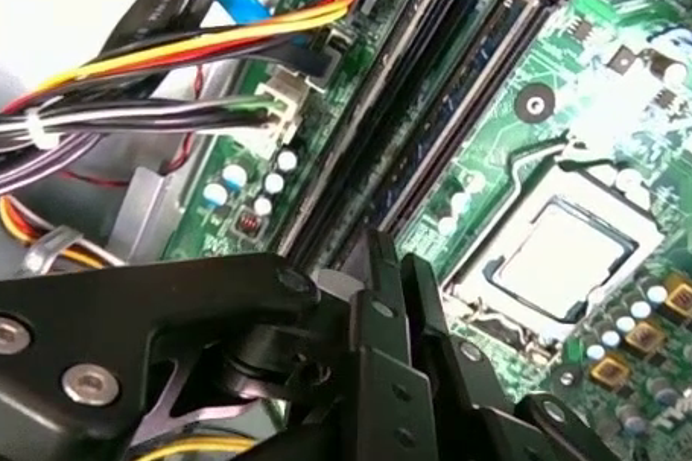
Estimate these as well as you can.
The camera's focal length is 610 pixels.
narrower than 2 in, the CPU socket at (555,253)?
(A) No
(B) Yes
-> (A)
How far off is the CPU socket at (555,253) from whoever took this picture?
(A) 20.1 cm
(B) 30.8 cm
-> (A)
